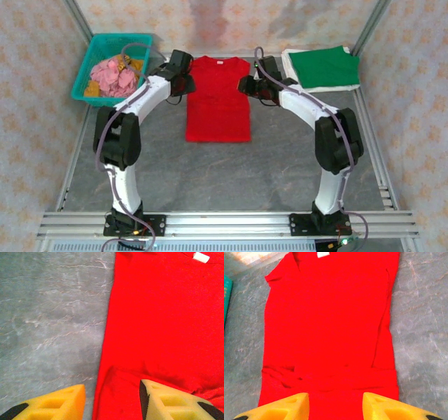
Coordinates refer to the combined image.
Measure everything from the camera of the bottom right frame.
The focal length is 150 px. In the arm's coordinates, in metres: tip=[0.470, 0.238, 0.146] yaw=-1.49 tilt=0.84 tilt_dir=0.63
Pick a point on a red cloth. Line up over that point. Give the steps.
Red cloth: pixel (329, 321)
Where the gripper would land: (381, 388)
Gap right in the image ≈ -0.074 m
Gap up in the image ≈ 0.103 m
Image right, in the arm's axes = (cos(yaw), sin(yaw)) = (cos(-1.49), sin(-1.49)) = (0.081, -0.997)
Image up, in the arm's axes = (-sin(yaw), cos(yaw)) = (0.997, 0.081)
Move = gap right · image right + gap up · image up = -0.074 · (0.081, -0.997) + 0.103 · (0.997, 0.081) = (0.097, 0.082) m
Goal = tip + move = (0.470, 0.238) + (0.097, 0.082) = (0.567, 0.320) m
Length of the move = √(0.097² + 0.082²) = 0.127 m
Lined up before moving (within 0.02 m)? 0.127 ≥ 0.02, so no
